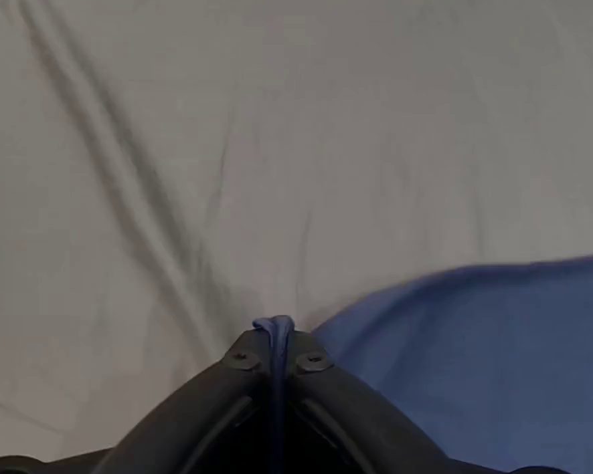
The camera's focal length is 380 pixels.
**Is the surface at x=219, y=422 at less than 20 centimeters from the camera?**
yes

**Give the depth of the surface at x=146, y=93 relative to the camera. Measure in cm.**
23 centimeters

**what is distance between the surface at x=296, y=2 and the surface at x=138, y=72
Measure in cm.**
17 centimeters

**Quick one: depth of the surface at x=437, y=58? Measure in cm.**
28 centimeters

**So how far away from us is the surface at x=138, y=72 in this picture? Measure in cm.**
24 centimeters

**How far from the camera would you say the surface at x=326, y=246 is? Measure in cm.**
19 centimeters

**How big is the depth gap between the surface at x=296, y=2 and the surface at x=267, y=153? Measure in cm.**
10 centimeters

